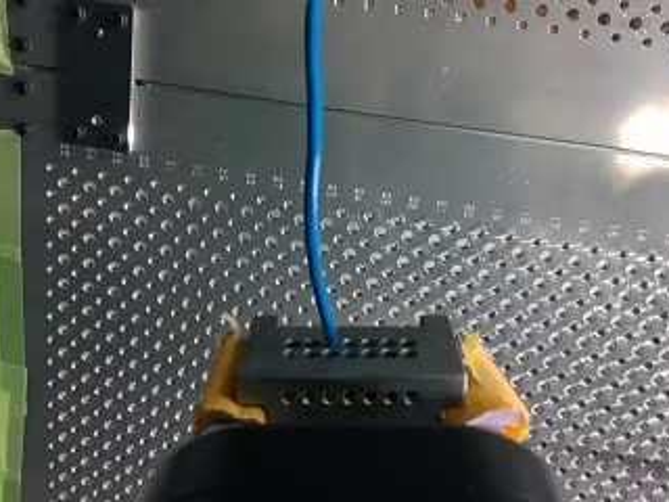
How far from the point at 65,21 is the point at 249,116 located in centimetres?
14.1

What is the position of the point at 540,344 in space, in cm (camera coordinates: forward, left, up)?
(47.1, -15.5, -7.0)

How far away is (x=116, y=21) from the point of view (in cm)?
43.8

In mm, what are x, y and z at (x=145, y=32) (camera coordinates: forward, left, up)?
(442, 130, 151)

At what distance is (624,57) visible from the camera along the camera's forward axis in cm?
41.2

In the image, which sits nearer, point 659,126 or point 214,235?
point 659,126

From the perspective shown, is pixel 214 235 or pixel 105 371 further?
pixel 105 371

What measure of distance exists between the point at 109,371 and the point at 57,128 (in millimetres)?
195

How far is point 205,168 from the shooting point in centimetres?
46.3

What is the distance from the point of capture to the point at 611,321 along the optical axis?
46.0 cm

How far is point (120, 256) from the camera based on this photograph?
0.489 meters

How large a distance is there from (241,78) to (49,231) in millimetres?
193

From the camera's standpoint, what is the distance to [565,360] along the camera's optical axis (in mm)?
471

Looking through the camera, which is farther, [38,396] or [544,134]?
[38,396]

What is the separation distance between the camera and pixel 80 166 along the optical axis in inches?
18.61

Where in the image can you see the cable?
(312,189)

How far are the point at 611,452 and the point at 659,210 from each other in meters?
0.193

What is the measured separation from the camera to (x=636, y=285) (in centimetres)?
45.1
